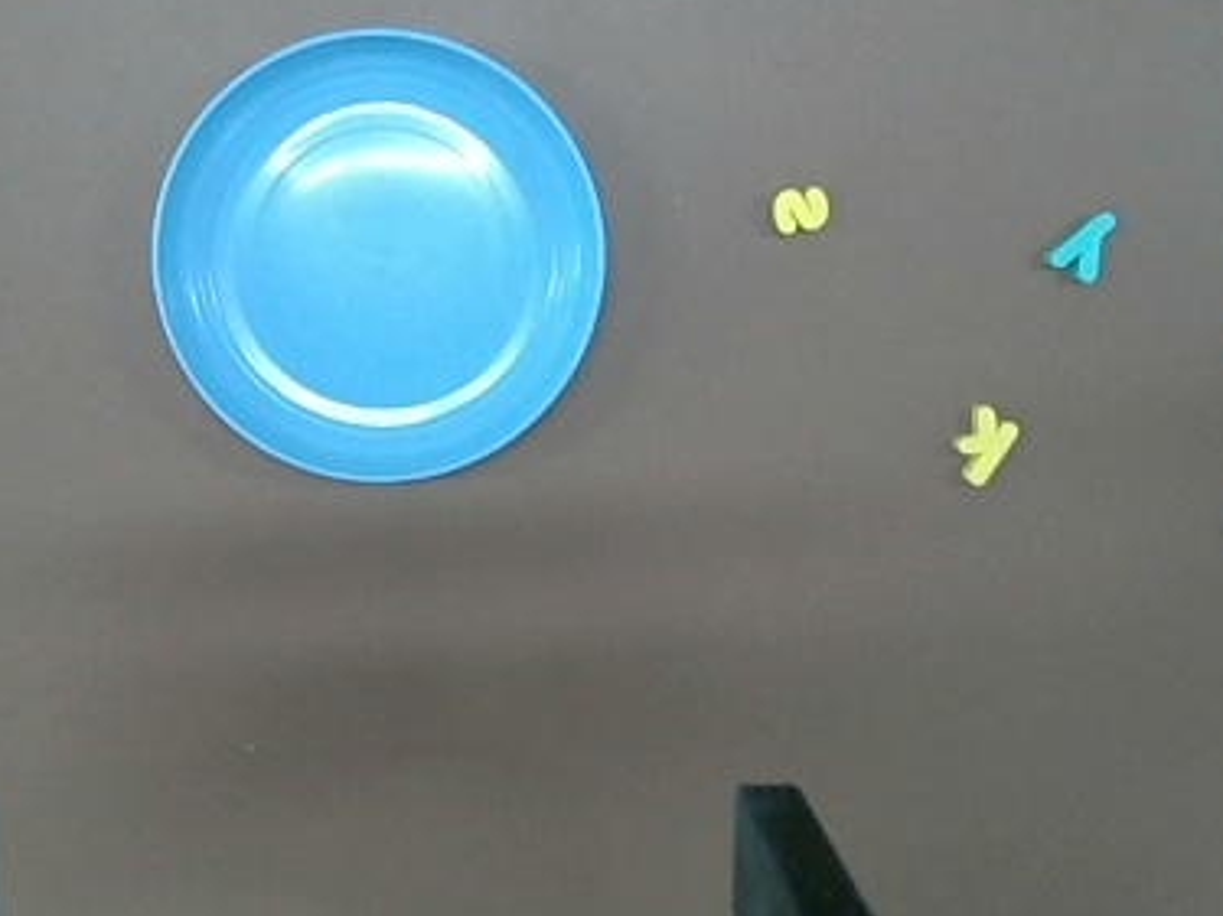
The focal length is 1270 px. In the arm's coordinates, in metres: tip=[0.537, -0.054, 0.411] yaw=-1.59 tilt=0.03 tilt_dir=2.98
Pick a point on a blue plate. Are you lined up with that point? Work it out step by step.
Blue plate: at (376, 255)
Where the gripper would land: (429, 369)
Gap right in the picture ~ -0.023 m
Gap up in the picture ~ 0.052 m
Picture right, in the arm's axes = (cos(yaw), sin(yaw)) = (cos(-1.59), sin(-1.59)) = (-0.019, -1.000)
Picture up, in the arm's axes = (-sin(yaw), cos(yaw)) = (1.000, -0.019)
Move = gap right * picture right + gap up * picture up = -0.023 * (-0.019, -1.000) + 0.052 * (1.000, -0.019) = (0.052, 0.022) m
Goal = tip + move = (0.537, -0.054) + (0.052, 0.022) = (0.589, -0.032) m
Distance to move = sqrt(0.052**2 + 0.022**2) = 0.056 m
Lined up (within 0.02 m)? 0.056 >= 0.02, so no
